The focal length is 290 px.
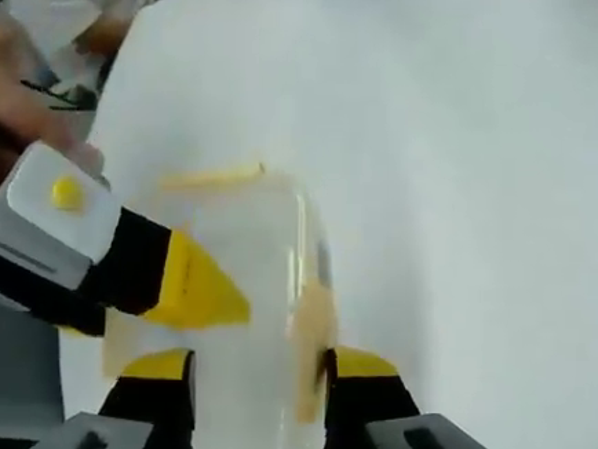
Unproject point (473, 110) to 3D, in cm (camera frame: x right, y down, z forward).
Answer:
(15.8, -9.6, 21.1)

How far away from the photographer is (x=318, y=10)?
0.281 metres

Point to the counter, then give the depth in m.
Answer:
[471, 149], 0.202 m

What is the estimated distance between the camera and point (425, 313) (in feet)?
0.583

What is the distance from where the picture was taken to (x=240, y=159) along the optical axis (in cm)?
23.6

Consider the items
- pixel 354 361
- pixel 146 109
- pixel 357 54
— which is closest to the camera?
pixel 354 361

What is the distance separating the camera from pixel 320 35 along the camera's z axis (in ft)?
0.871

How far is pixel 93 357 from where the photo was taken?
8.16 inches

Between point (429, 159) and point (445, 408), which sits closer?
point (445, 408)

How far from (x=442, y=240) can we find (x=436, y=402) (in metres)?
0.114

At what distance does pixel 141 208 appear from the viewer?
0.774 feet

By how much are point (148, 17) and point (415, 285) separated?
55.8cm

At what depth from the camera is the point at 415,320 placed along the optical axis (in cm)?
17.8

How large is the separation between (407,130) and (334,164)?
0.069 m

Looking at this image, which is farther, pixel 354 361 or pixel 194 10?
pixel 194 10

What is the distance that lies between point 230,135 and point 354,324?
18.5 centimetres

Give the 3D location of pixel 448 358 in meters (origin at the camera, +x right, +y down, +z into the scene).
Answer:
(0.105, 0.090, 0.165)

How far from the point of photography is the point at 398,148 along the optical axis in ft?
0.702
